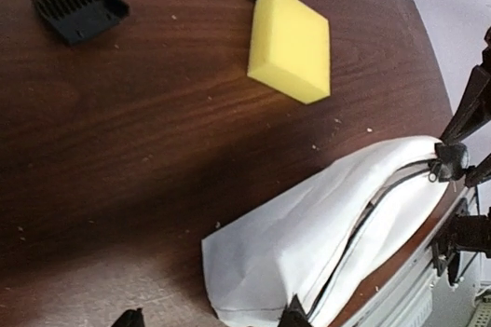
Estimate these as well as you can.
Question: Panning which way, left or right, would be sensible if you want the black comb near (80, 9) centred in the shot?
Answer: left

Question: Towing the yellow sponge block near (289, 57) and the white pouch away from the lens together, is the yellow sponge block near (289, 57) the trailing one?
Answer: no

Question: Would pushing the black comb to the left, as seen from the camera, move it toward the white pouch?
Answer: no

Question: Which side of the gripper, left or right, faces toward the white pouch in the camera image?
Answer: right

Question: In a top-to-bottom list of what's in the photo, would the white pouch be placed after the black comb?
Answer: yes

